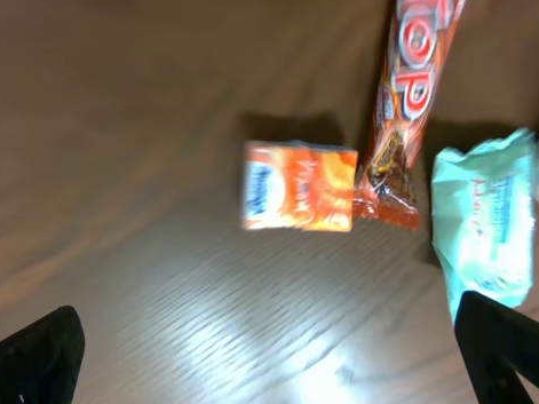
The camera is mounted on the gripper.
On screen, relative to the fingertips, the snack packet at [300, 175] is higher.
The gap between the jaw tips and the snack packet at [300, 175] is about 0.165 m.
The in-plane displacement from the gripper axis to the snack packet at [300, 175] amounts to 0.026 m to the right and 0.020 m down.
